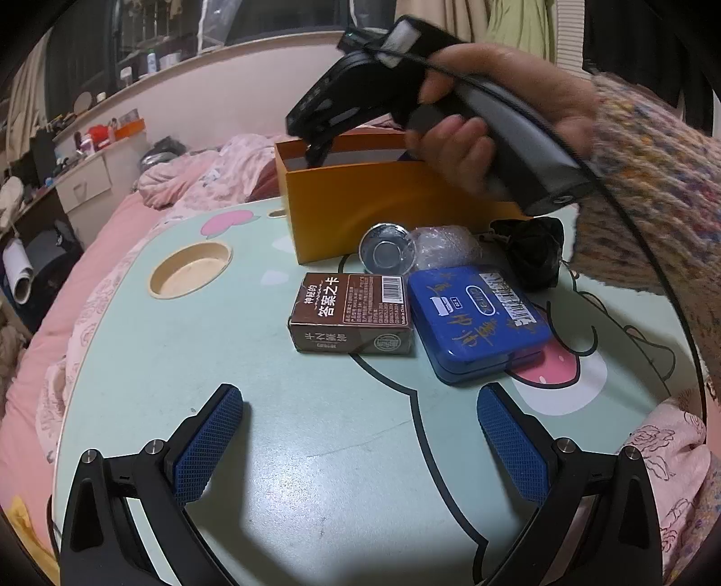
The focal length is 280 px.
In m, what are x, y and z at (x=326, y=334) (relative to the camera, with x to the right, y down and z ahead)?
(-0.015, 0.012, 0.122)

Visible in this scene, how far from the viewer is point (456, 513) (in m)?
0.07

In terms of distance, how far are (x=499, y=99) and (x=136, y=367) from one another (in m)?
0.23

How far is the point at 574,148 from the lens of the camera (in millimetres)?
67

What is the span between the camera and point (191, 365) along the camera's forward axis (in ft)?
0.40

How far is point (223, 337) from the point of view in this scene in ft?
0.45

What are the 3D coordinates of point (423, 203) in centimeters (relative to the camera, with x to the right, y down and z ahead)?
(4.3, -7.1, 18.0)

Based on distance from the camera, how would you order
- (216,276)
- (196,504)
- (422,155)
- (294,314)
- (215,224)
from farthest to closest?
(215,224) > (216,276) > (422,155) > (294,314) > (196,504)

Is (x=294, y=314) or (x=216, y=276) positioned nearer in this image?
(x=294, y=314)

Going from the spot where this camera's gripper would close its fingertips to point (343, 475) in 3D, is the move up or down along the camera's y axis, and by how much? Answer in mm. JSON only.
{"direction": "down", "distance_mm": 27}

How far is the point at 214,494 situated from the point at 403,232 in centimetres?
16.6

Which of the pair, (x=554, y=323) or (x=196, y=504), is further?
(x=554, y=323)

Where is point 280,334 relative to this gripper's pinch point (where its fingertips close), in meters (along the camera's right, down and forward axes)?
(-0.041, -0.020, 0.009)

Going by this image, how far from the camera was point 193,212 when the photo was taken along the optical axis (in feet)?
1.62

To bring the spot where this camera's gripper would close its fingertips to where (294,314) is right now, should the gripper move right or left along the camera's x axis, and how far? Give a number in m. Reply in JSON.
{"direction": "left", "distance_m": 0.029}

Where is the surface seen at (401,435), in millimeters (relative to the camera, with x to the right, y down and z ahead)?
(16, 51, 100)

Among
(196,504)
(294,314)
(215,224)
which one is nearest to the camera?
(196,504)

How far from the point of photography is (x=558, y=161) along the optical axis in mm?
74

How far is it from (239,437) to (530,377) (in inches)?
5.41

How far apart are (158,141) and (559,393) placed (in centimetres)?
161.2

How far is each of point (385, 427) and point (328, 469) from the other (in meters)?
0.03

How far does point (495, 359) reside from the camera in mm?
109

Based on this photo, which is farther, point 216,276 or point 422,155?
point 216,276

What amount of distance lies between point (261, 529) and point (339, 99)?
0.22 metres

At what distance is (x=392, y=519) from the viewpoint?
75 millimetres

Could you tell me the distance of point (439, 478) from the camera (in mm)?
86

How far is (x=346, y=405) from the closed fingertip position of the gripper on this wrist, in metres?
0.02
